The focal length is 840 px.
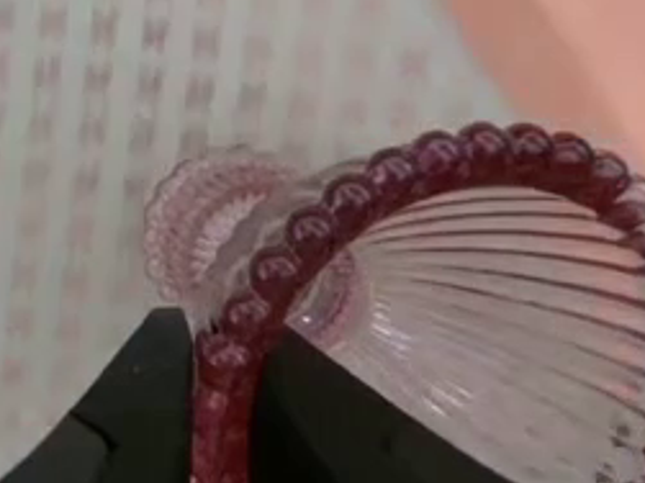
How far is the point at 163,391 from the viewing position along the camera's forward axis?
0.260ft

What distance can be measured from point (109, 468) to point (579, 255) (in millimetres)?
86

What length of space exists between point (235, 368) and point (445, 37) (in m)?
0.12

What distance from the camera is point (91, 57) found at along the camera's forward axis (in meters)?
0.17

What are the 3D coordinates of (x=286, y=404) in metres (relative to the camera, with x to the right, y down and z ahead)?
(-0.004, 0.015, 0.081)

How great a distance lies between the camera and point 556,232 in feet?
0.43

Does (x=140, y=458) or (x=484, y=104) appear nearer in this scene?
(x=140, y=458)

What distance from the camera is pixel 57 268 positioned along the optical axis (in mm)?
180

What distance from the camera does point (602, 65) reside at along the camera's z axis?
34.7 cm

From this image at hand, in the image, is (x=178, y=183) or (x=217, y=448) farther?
(x=178, y=183)

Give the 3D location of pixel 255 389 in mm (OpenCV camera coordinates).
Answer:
(-7, 16, 89)

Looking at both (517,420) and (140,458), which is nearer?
(140,458)

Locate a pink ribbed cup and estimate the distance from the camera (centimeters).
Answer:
[481,327], 14.1 centimeters

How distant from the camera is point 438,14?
191 mm

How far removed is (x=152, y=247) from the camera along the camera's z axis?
18.0 centimetres

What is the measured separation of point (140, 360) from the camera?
0.09 m

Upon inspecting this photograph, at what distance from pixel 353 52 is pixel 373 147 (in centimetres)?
2.1
